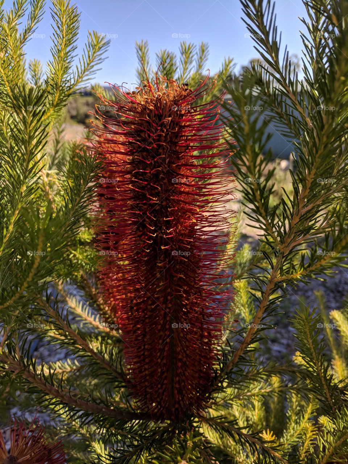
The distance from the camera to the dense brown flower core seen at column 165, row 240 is 19 centimetres.
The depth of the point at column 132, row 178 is 19 centimetres.
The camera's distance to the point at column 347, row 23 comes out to 12 centimetres.
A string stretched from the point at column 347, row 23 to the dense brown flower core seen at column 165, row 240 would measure 11 centimetres.
